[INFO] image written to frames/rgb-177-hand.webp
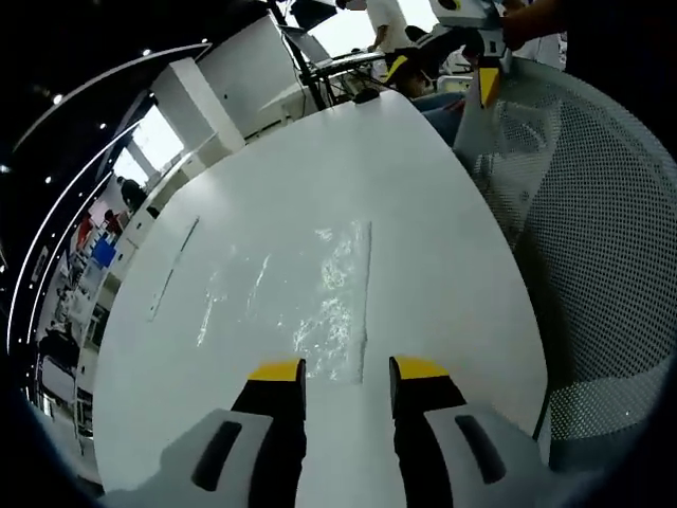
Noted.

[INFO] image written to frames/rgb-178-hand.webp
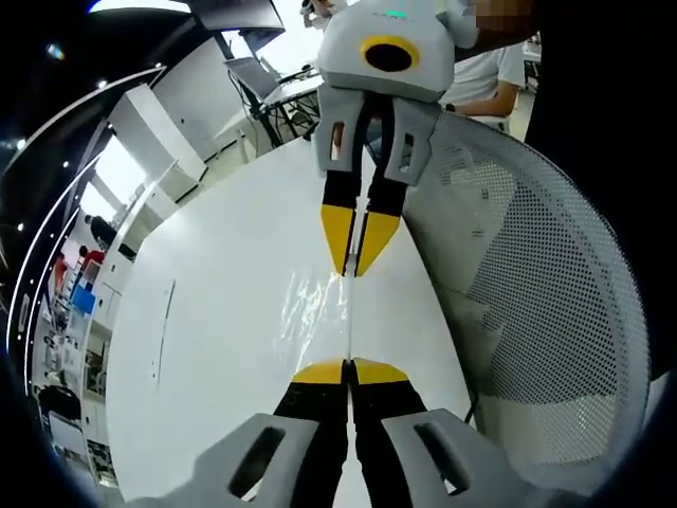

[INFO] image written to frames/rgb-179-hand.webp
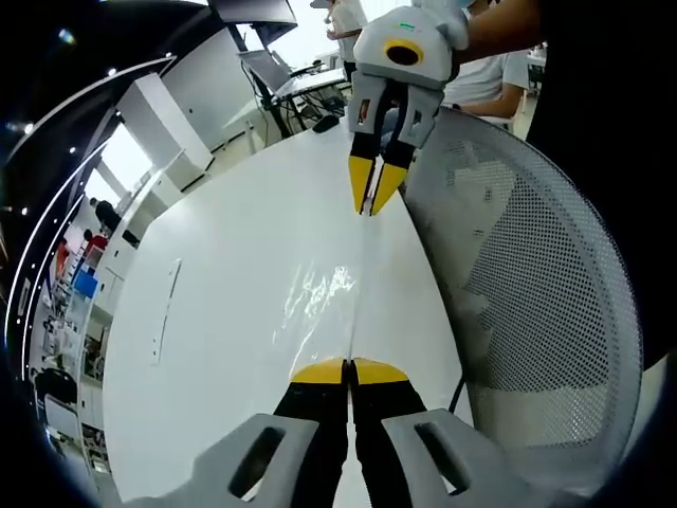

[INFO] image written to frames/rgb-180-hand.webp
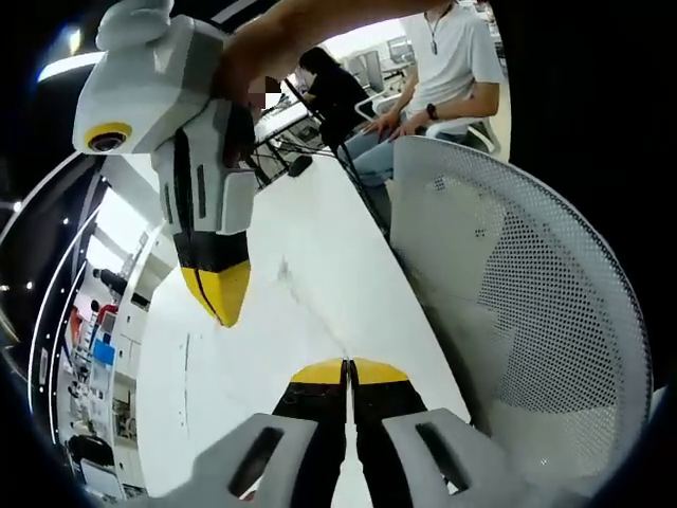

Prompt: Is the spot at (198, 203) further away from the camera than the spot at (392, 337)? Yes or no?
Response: No.

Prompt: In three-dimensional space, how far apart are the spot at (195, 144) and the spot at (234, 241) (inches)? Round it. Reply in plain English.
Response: The Euclidean distance from the spot at (195, 144) to the spot at (234, 241) measures 2 inches.

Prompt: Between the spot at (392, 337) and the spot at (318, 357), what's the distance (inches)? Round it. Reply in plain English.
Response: The distance separating the spot at (392, 337) and the spot at (318, 357) is roughly 4 inches.

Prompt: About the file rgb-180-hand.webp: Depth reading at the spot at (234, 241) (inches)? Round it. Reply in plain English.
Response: From where the picture was taken, the spot at (234, 241) is about 4 inches away.

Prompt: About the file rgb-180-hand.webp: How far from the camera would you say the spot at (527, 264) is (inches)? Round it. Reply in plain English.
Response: The spot at (527, 264) lies at roughly 5 inches from the camera.

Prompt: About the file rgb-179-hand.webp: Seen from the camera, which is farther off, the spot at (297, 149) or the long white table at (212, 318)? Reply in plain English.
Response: Between the spot at (297, 149) and the long white table at (212, 318), the more distant from the lens is the spot at (297, 149).

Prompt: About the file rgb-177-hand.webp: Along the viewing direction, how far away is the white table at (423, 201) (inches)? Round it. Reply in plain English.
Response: The z-distance from the camera to the white table at (423, 201) is 10 inches.

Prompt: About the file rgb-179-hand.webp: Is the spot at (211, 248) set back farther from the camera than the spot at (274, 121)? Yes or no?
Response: No.

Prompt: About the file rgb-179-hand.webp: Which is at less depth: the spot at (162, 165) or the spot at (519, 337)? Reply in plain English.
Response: The spot at (162, 165) and the spot at (519, 337) differ in depth, and the closer of them is the spot at (519, 337).

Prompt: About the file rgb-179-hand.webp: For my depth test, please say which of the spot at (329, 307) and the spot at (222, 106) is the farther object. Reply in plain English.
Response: Of the spot at (329, 307) and the spot at (222, 106), the more remote from the camera is the spot at (222, 106).

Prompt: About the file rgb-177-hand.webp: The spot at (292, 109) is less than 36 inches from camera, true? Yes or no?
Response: No.

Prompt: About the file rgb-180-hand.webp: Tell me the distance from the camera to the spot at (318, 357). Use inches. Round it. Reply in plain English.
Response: The spot at (318, 357) sits 12 inches from the camera.

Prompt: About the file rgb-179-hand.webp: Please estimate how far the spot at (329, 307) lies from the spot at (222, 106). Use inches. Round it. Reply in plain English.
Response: Measured point to point, the spot at (329, 307) and the spot at (222, 106) are 193 inches apart.

